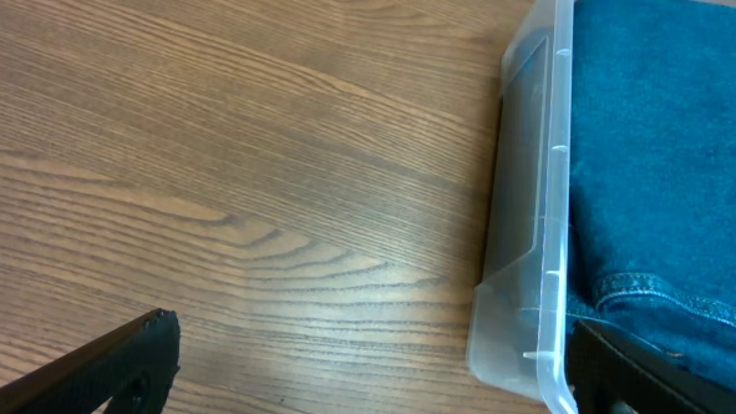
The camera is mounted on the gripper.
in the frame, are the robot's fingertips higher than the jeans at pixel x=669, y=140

no

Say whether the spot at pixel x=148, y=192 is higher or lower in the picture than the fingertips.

higher

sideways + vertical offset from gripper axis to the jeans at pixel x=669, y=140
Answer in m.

right 0.217 / down 0.023

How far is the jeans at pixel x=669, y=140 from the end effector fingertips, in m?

0.301

